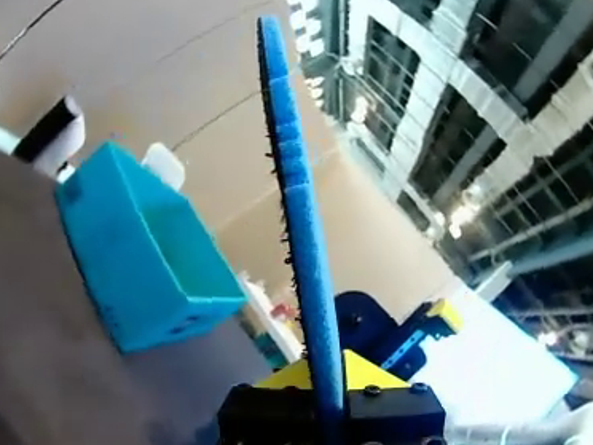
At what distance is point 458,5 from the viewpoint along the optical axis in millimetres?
3334

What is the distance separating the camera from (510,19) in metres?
3.21

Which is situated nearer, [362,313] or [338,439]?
[338,439]

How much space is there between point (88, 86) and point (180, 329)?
162.7 cm

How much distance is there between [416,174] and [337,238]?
4815 mm

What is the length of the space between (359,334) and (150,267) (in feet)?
0.94

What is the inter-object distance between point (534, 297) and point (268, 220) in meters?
5.92

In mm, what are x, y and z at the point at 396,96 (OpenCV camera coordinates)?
(1872, -2441, 5976)

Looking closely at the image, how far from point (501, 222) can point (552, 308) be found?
6.956 ft

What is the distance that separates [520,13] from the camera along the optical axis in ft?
9.93

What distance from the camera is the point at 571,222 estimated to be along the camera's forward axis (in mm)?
4104

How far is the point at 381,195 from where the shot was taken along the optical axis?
104.82 inches

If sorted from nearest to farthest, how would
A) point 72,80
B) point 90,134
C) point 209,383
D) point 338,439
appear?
point 338,439 → point 209,383 → point 72,80 → point 90,134

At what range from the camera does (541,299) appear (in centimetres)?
538.5

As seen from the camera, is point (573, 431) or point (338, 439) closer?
point (338, 439)

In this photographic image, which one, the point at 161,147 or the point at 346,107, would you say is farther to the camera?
the point at 346,107

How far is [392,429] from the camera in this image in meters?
0.07

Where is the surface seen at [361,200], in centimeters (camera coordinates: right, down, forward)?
(51.7, -18.0, 267.8)

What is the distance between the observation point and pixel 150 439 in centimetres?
33.1

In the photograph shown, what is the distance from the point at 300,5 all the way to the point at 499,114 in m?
3.95

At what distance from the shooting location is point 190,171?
100.62 inches

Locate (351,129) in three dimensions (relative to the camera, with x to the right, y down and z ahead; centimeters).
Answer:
(120.4, -207.6, 729.1)

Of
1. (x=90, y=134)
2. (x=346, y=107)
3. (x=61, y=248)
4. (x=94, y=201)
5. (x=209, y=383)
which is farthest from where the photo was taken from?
(x=346, y=107)
